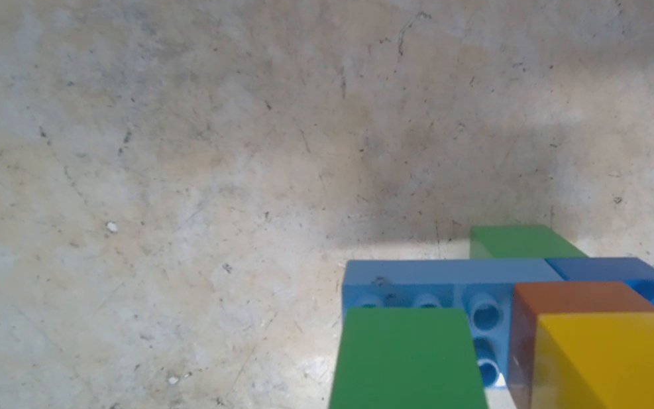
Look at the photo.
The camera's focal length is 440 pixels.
which nearer the surface at <493, 20> or the light-blue crossbar @ <431, 275> = the light-blue crossbar @ <431, 275>
the surface at <548, 312> camera range = 9.9 cm
the green stem @ <521, 239> camera range = 15.5 cm
the surface at <344, 141> minus the surface at <397, 276> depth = 4.7 cm
the surface at <507, 145> depth (from camera) = 16.4 cm
straight-line distance the light-blue crossbar @ <431, 275> to the green stem @ <521, 239> = 5.3 cm
the surface at <323, 213> camera depth = 17.7 cm
the surface at <551, 236> observed depth = 15.7 cm
